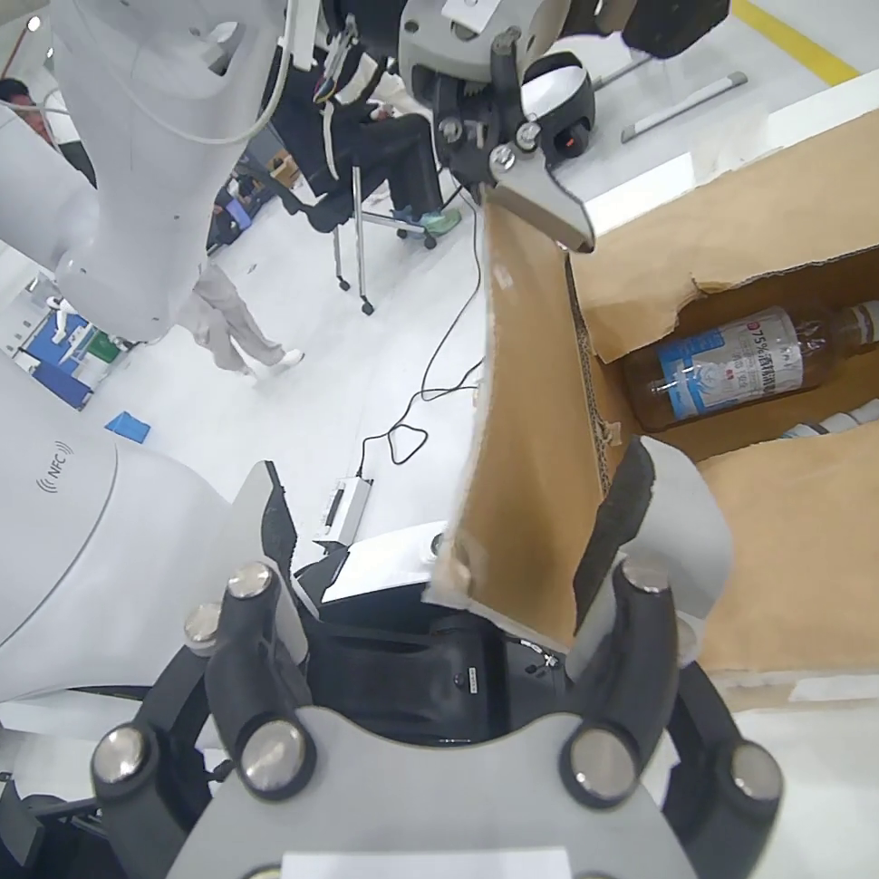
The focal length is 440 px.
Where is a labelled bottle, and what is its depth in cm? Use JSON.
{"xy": [776, 350], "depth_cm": 29.7}
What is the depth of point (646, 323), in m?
0.26
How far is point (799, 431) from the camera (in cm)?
28.3
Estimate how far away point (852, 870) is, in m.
0.19
